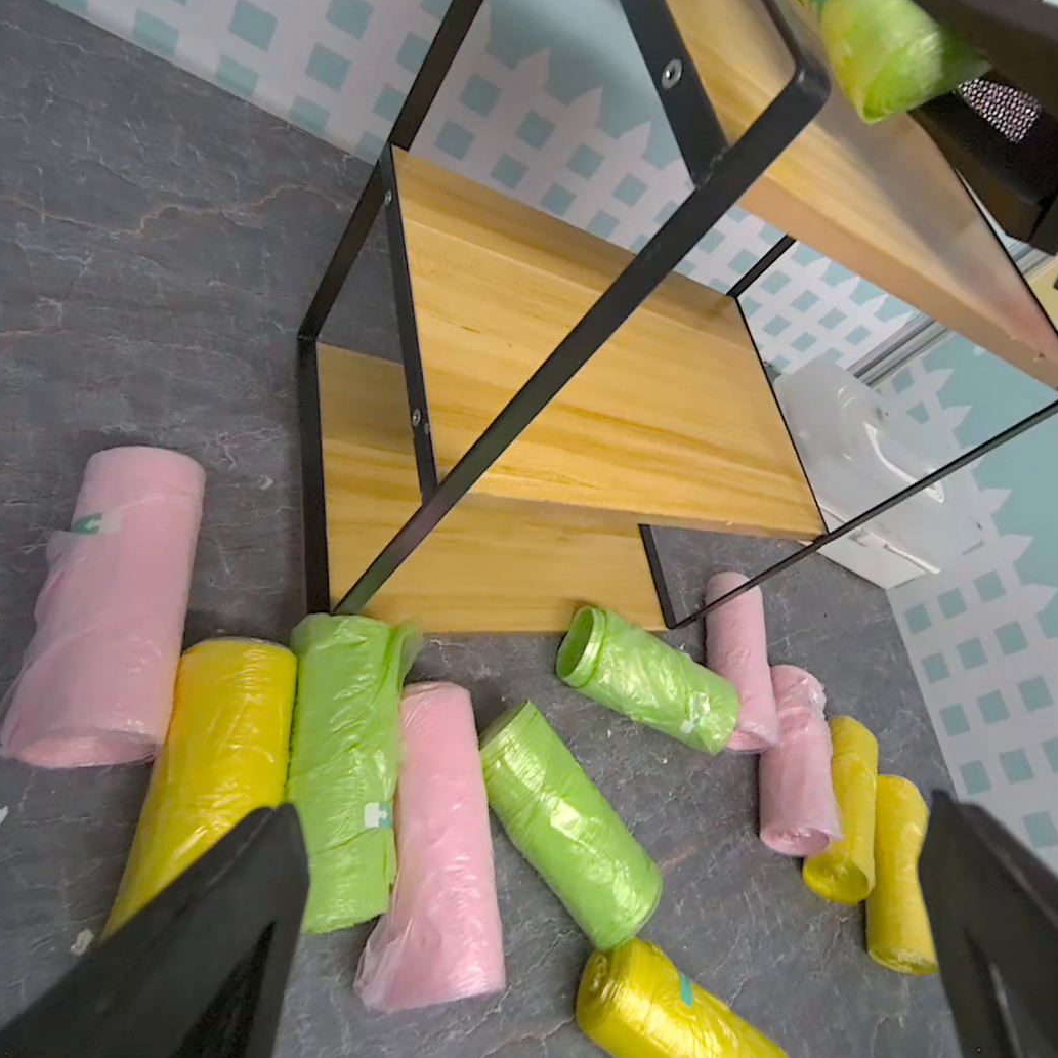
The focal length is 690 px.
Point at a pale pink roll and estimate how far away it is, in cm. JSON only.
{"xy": [434, 953], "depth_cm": 31.7}
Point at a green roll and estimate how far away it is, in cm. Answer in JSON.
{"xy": [550, 807], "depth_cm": 38.9}
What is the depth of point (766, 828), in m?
0.515
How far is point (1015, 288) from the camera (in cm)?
32.8
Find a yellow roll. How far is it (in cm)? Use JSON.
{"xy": [667, 1029], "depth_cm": 36.5}
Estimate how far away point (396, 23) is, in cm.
57.4
